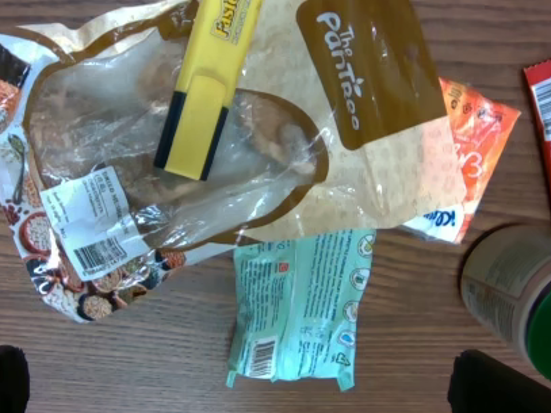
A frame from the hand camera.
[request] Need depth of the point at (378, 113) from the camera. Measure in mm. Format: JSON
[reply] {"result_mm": 210}
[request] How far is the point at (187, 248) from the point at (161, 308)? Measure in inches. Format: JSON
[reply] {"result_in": 2.2}
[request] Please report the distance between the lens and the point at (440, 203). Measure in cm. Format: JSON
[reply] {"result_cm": 23.0}
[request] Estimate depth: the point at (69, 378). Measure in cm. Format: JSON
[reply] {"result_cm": 25.5}
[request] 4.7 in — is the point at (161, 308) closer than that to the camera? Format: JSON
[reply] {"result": false}
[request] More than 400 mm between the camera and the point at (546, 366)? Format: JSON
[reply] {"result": false}
